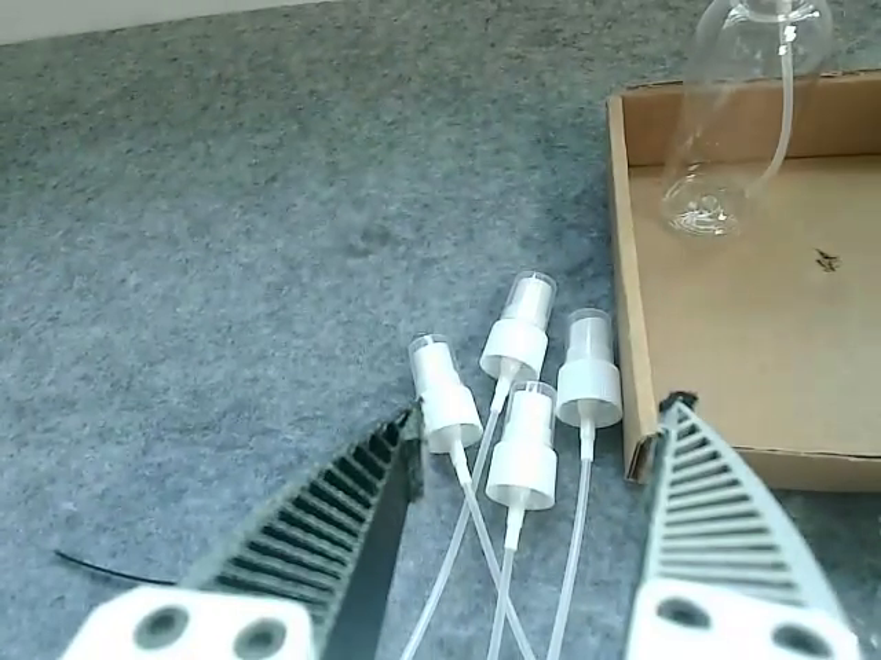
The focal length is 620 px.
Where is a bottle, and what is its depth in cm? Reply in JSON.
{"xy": [723, 157], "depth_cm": 24.1}
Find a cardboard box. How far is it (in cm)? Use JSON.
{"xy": [738, 322], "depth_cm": 23.7}
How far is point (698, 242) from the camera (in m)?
0.259
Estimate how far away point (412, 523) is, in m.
0.219
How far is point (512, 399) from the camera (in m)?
0.223
